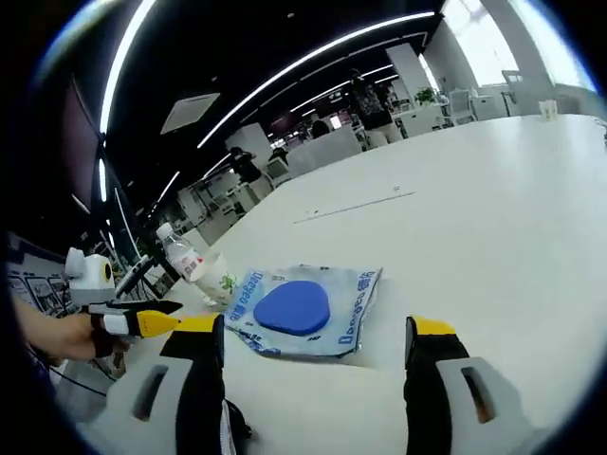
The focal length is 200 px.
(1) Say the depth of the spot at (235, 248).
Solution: Estimated at 22.0 in.
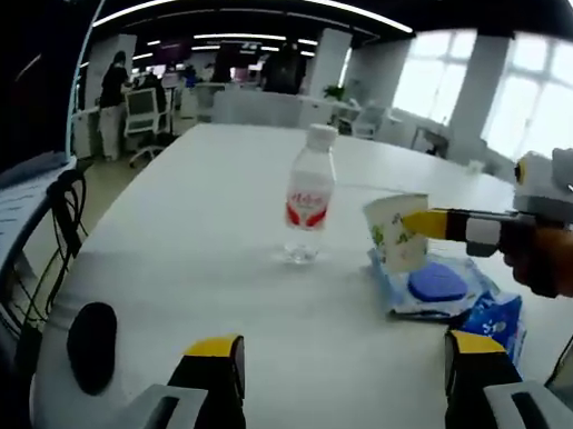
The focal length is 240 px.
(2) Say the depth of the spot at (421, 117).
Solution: Estimated at 122.6 in.
